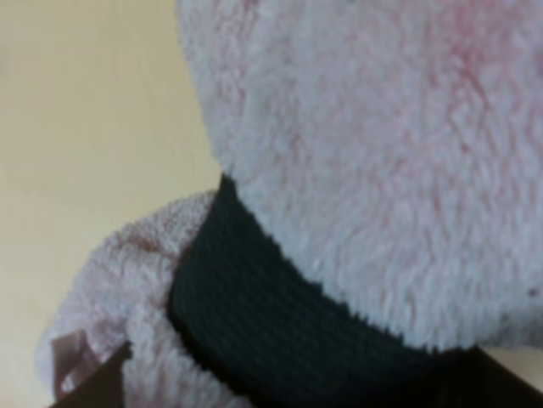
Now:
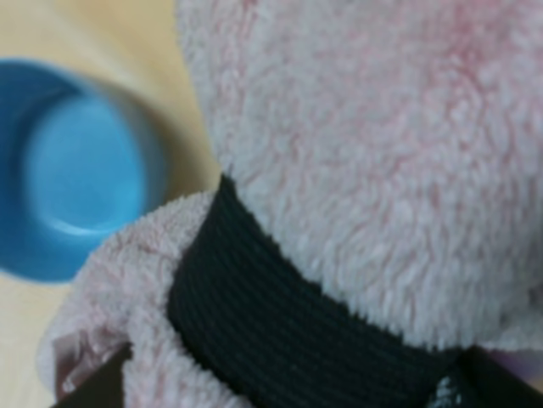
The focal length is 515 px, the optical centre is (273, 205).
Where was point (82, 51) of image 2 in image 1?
out of view
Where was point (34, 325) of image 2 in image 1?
out of view
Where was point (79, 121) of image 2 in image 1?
out of view
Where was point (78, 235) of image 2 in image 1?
out of view
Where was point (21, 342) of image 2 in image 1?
out of view
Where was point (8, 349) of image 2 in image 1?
out of view
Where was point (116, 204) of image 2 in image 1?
out of view
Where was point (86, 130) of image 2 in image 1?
out of view
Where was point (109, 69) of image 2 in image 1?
out of view
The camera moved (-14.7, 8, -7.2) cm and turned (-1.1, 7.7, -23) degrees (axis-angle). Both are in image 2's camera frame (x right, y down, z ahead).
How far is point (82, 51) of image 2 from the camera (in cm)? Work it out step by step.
In image 1: out of view, so can't triangulate
Estimated depth ≈ 29.9 cm
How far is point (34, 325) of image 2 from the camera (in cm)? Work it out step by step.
In image 1: out of view, so can't triangulate
Estimated depth ≈ 33.6 cm
